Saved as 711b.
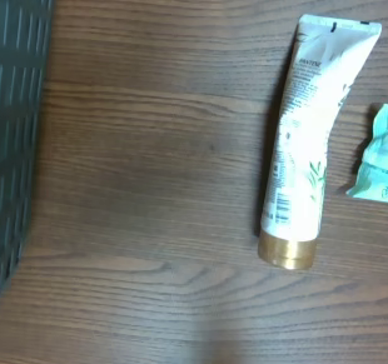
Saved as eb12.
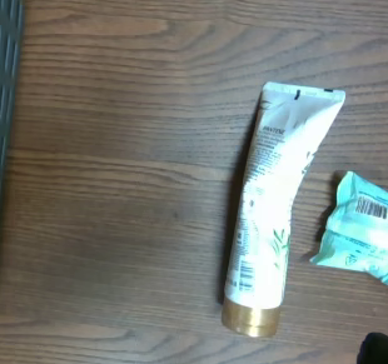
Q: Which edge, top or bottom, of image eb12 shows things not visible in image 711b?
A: top
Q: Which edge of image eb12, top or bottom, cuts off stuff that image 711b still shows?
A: bottom
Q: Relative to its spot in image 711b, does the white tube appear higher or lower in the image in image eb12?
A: lower
